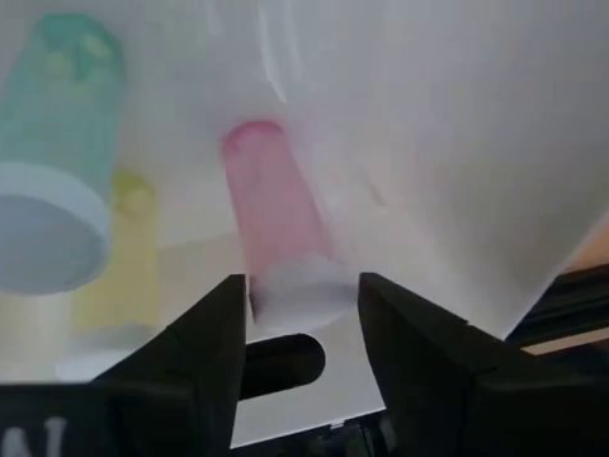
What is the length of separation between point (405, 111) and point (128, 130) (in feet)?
0.31

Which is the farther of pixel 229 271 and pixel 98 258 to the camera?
pixel 229 271

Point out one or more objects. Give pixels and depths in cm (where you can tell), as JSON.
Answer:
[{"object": "pink bottle", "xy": [274, 202]}, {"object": "teal bottle", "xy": [31, 165], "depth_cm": 5.9}]

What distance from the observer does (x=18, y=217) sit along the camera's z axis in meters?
0.06

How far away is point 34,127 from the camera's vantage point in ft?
0.22

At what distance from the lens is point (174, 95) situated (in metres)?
0.12

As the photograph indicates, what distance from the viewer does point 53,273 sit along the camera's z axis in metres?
0.07

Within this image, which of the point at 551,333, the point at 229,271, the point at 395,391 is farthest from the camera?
the point at 551,333

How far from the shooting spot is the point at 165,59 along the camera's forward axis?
110 mm

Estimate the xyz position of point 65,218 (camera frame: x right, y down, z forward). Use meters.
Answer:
(-0.038, -0.002, 0.062)

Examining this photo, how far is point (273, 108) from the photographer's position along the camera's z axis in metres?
0.13

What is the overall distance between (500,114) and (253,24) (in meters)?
0.10

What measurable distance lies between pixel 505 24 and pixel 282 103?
74mm

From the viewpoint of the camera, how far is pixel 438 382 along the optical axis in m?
0.07

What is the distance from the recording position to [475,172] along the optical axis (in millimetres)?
187

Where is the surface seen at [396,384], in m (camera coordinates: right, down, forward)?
(0.019, 0.032, 0.087)

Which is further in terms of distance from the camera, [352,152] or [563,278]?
[563,278]

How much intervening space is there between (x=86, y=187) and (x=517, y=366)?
0.07 meters
